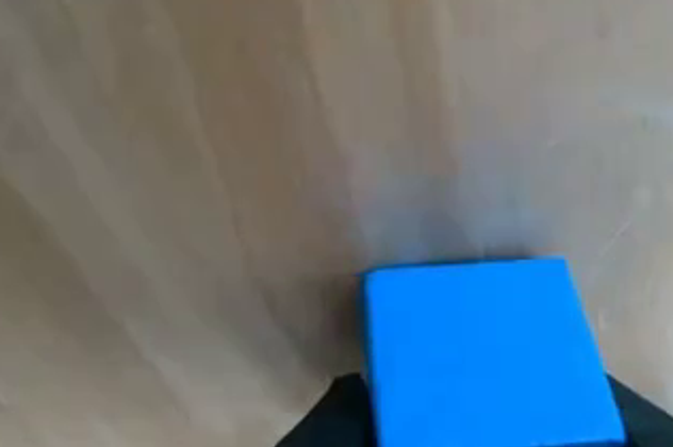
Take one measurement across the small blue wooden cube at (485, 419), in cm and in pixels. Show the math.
Real span: about 2.9 cm
Opposite edges: (373, 426), (617, 412)
Span in pixels = sqrt((617 - 373)^2 + (426 - 412)^2) = 244 px
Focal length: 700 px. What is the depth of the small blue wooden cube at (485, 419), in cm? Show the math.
Depth = focal length * real span / span in pixels = 700 * 2.9 / 244 = 8.3 cm
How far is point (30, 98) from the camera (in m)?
0.071
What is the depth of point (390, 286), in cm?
9.5
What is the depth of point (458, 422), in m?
0.082
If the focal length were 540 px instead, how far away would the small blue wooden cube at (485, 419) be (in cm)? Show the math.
Depth = focal length * real span / span in pixels = 540 * 2.9 / 244 = 6.4 cm
